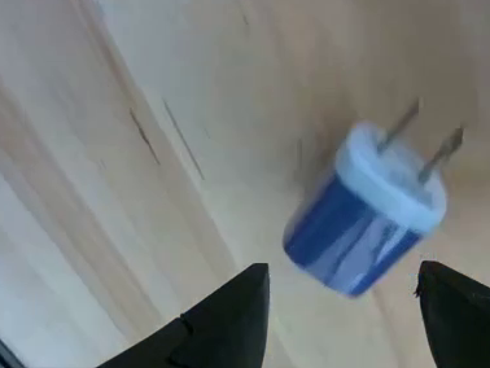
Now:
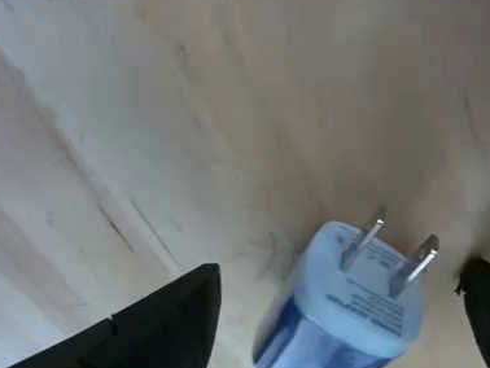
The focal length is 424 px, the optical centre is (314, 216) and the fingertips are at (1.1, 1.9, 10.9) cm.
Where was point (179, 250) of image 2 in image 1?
[202, 157]
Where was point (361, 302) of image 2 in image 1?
[397, 181]
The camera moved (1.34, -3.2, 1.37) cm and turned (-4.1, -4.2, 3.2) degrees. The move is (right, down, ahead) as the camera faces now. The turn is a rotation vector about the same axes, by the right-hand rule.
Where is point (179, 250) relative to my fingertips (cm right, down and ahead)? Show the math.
Match in image 1: (202, 157)
Lens distortion: small
Without the rotation = (202, 157) rotated by (4.1, 4.2, -3.2) degrees = (230, 132)
Disparity in y = 132 − 250 = -118 px
Pixels from centre = 132 − 216 = -84 px
Depth = (focal length × move down − pixels from centre × move ahead) ÷ disparity = (424 × (-3.2) − (-84) × 1.37) ÷ (-118) = (-1356.8 − (-115.08)) ÷ (-118) = -1241.72 ÷ (-118) = 10.5 cm
Right of the camera = (x − centre x) × depth ÷ focal length = (179 − 314) × 10.5 ÷ 424 = -3.3 cm
Down from the camera = (y − centre y) × depth ÷ focal length = (250 − 216) × 10.5 ÷ 424 = 0.8 cm
Offset = (right, down, depth) − fingertips = (-3.3, 0.8, 10.5) − (1.1, 1.9, 10.9) = (-4.4, -1.1, -0.4) cm
Between the fingers? maybe
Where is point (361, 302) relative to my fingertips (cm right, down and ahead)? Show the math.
Match in image 1: (397, 181)
Lens distortion: small
Without the rotation = (397, 181) rotated by (4.1, 4.2, -3.2) degrees = (428, 144)
Disparity in y = 144 − 302 = -158 px
Pixels from centre = 144 − 216 = -72 px
Depth = (focal length × move down − pixels from centre × move ahead) ÷ disparity = (424 × (-3.2) − (-72) × 1.37) ÷ (-158) = (-1356.8 − (-98.64)) ÷ (-158) = -1258.16 ÷ (-158) = 8.0 cm
Right of the camera = (x − centre x) × depth ÷ focal length = (361 − 314) × 8.0 ÷ 424 = 0.9 cm
Down from the camera = (y − centre y) × depth ÷ focal length = (302 − 216) × 8.0 ÷ 424 = 1.6 cm
Offset = (right, down, depth) − fingertips = (0.9, 1.6, 8.0) − (1.1, 1.9, 10.9) = (-0.2, -0.3, -2.9) cm
Between the fingers? maybe
